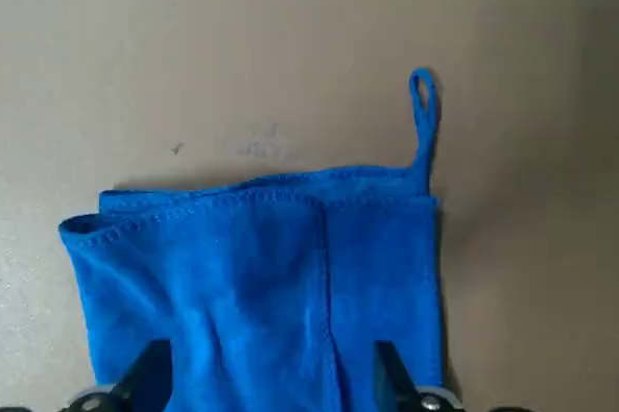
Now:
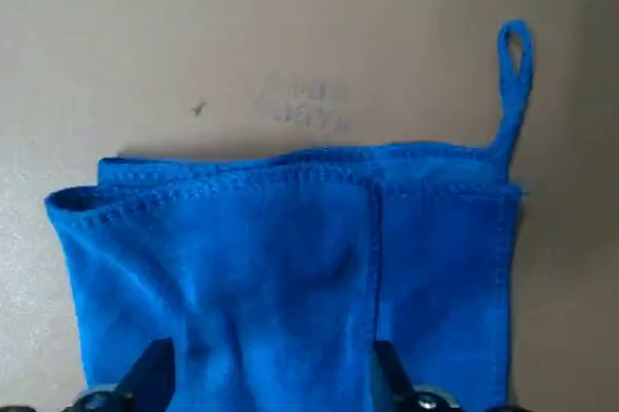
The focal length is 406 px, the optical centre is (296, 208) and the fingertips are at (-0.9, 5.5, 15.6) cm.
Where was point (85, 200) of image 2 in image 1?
[90, 225]
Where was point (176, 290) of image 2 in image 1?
[165, 295]
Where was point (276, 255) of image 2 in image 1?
[243, 262]
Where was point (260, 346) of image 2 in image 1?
[235, 338]
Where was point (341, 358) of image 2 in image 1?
[302, 345]
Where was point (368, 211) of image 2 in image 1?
[315, 223]
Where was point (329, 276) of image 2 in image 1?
[287, 277]
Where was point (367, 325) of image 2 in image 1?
[322, 316]
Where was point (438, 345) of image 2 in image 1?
[382, 330]
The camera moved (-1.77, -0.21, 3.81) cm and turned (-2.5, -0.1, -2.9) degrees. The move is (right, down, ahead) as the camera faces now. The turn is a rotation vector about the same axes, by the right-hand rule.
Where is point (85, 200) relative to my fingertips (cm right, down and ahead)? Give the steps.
Match in image 1: (90, 225)
Lens distortion: small
Without the rotation = (90, 225) rotated by (2.5, 0.1, 2.9) degrees = (91, 197)
Parallax in x = 91 - 85 = 6 px, too small to triangulate
Estimated depth ≈ 13.8 cm
Right of the camera = (x - centre x) · depth / focal length = (85 - 296) · 13.8 / 406 = -7.2 cm
Down from the camera = (y - centre y) · depth / focal length = (200 - 208) · 13.8 / 406 = -0.3 cm
Offset = (right, down, depth) - fingertips = (-7.2, -0.3, 13.8) - (-0.9, 5.5, 15.6) = (-6.3, -5.8, -1.8) cm
If I closed now, would that point be between the fingertips? no
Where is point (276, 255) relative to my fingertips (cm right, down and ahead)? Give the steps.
Match in image 1: (243, 262)
Lens distortion: small
Without the rotation = (243, 262) rotated by (2.5, 0.1, 2.9) degrees = (242, 241)
Parallax in x = 242 - 276 = -34 px
Pixels from centre = 242 - 296 = -54 px
Depth = (focal length · move right - pixels from centre · move ahead) / parallax = (406 · (-1.77) - (-54) · 3.81) / (-34) = (-718.62 - (-205.74)) / (-34) = -512.88 / (-34) = 15.1 cm
Right of the camera = (x - centre x) · depth / focal length = (276 - 296) · 15.1 / 406 = -0.7 cm
Down from the camera = (y - centre y) · depth / focal length = (255 - 208) · 15.1 / 406 = 1.7 cm
Offset = (right, down, depth) - fingertips = (-0.7, 1.7, 15.1) - (-0.9, 5.5, 15.6) = (0.2, -3.8, -0.5) cm
If I closed now, would that point be between the fingertips? no
